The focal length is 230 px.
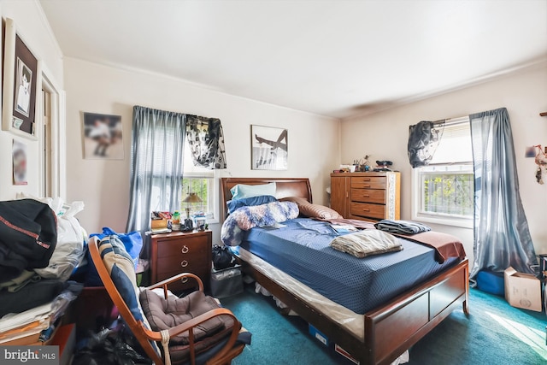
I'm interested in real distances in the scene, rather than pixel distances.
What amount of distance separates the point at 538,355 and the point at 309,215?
91.5 inches

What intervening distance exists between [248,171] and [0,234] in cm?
295

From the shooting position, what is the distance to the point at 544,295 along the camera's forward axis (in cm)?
228

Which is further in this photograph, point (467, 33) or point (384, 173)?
point (384, 173)

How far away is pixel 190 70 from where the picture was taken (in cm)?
271

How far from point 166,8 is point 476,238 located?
164 inches

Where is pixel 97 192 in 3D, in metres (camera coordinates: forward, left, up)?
(2.55, 2.00, -0.12)

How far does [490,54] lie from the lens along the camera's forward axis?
233 cm

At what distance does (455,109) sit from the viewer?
3.18 metres

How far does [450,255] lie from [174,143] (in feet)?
10.6

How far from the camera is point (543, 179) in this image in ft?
8.29

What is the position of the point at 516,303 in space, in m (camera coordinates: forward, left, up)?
(2.41, -2.61, -1.30)

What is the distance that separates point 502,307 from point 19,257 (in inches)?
152

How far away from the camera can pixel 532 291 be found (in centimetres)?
234

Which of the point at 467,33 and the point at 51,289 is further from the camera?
the point at 467,33

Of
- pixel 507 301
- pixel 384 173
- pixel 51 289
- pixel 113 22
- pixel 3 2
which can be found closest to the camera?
pixel 51 289

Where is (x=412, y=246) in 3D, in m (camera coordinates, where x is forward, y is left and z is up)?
(1.92, -1.18, -0.55)

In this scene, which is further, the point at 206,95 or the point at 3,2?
the point at 206,95

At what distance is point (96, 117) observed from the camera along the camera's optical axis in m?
2.54

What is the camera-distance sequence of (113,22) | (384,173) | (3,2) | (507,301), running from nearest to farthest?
1. (3,2)
2. (113,22)
3. (507,301)
4. (384,173)

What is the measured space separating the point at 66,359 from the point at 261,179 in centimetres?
292

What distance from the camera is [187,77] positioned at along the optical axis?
9.51 ft

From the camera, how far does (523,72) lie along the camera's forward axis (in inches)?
104
